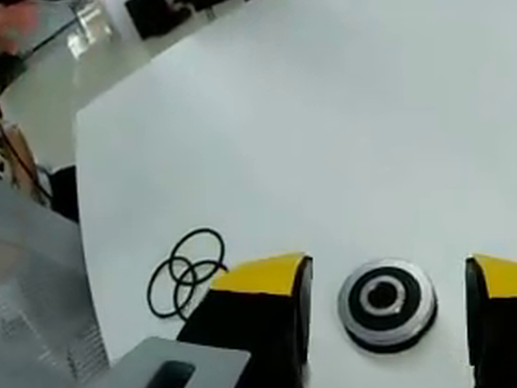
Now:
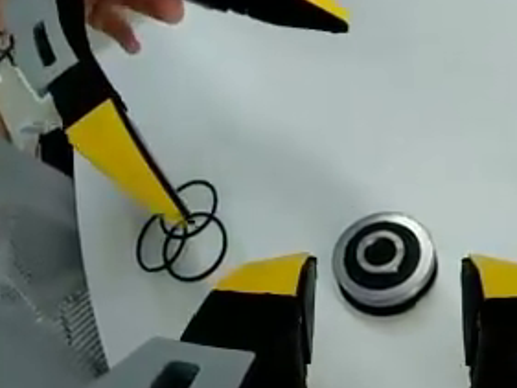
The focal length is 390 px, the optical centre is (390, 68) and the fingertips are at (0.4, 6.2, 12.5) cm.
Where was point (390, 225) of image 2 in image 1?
[391, 270]
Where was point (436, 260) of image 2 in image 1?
[436, 297]
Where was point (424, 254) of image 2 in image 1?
[424, 295]
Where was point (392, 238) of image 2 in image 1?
[393, 282]
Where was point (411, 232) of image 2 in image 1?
[411, 276]
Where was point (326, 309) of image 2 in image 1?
[332, 348]
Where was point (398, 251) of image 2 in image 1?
[399, 293]
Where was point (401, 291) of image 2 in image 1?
[404, 331]
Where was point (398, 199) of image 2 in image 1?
[396, 244]
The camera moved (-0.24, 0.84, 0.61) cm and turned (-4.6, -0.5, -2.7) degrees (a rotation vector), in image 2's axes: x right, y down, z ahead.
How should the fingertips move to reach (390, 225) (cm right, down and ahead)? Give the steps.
In image 1: (391, 270)
Lens distortion: too large to triangulate
Estimated depth ≈ 15.1 cm
Right of the camera ≈ 0.0 cm
Down from the camera ≈ 6.4 cm
Offset = (right, down, depth) − fingertips = (0.0, 6.4, 15.1) − (0.4, 6.2, 12.5) = (-0.4, 0.2, 2.6) cm
Is that point where the fingertips would close? no
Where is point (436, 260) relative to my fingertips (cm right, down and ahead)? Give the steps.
In image 1: (436, 297)
Lens distortion: too large to triangulate
Estimated depth ≈ 14.7 cm
Right of the camera ≈ 1.9 cm
Down from the camera ≈ 7.9 cm
Offset = (right, down, depth) − fingertips = (1.9, 7.9, 14.7) − (0.4, 6.2, 12.5) = (1.5, 1.7, 2.2) cm
Is that point where the fingertips would close? no
